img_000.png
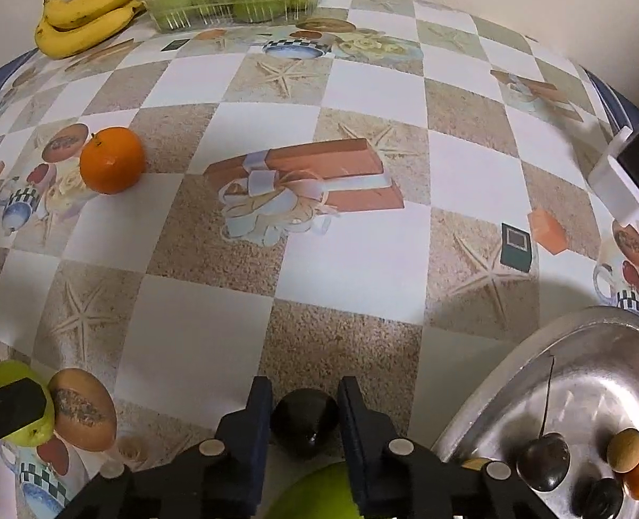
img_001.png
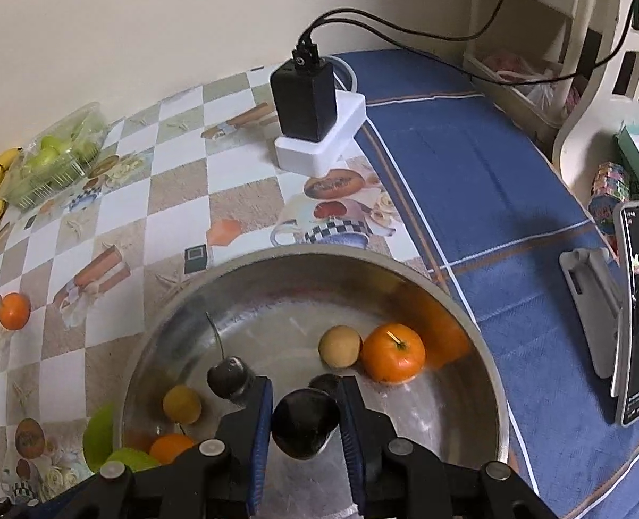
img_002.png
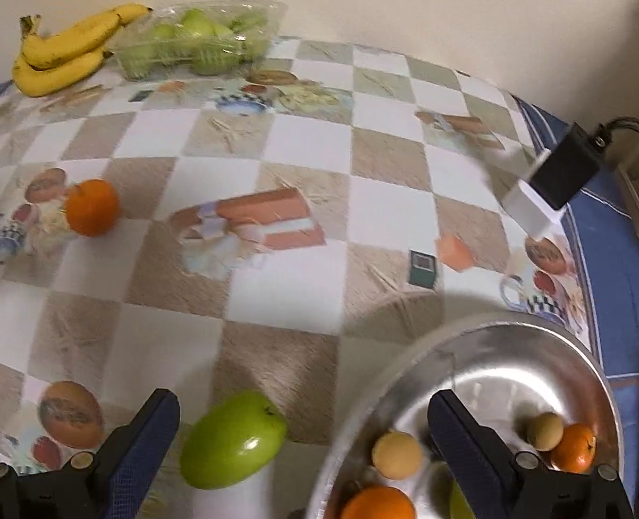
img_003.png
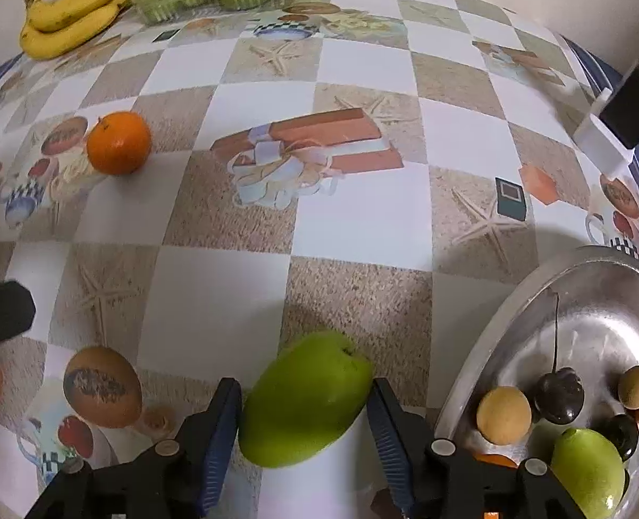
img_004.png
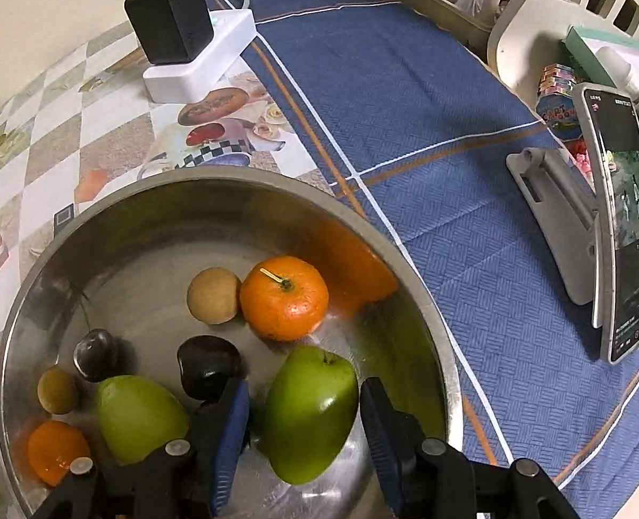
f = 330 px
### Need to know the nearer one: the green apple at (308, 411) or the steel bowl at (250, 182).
the green apple

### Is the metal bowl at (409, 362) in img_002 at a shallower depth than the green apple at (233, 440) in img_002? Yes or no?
no

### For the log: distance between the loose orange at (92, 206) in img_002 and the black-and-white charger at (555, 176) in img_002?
33.5 cm

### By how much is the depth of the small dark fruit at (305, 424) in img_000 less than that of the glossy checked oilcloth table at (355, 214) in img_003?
5.7 cm

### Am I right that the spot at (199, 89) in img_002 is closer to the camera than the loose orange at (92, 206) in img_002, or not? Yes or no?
no

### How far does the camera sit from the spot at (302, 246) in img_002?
20.5 cm

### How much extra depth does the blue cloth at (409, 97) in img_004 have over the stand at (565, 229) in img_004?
4.5 cm

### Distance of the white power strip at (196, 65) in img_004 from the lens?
19.4 cm

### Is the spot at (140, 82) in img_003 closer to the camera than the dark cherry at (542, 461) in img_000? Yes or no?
no

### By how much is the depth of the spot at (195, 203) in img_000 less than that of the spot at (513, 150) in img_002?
14.0 cm

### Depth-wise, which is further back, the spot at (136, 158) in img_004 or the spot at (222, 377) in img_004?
the spot at (136, 158) in img_004

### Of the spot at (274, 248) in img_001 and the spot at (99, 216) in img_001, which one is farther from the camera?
the spot at (99, 216) in img_001

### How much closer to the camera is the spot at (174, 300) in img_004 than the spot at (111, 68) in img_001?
19.7 cm

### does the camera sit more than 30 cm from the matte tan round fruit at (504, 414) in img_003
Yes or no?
no

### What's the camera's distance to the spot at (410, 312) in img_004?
12.6 cm

